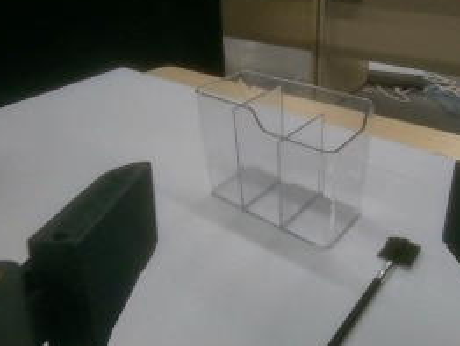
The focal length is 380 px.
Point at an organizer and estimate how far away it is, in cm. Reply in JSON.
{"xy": [311, 178], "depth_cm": 25.9}
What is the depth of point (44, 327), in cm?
6.4
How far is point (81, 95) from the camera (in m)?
0.571
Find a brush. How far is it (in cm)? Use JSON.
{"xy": [399, 252], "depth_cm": 28.4}
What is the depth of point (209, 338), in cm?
23.2
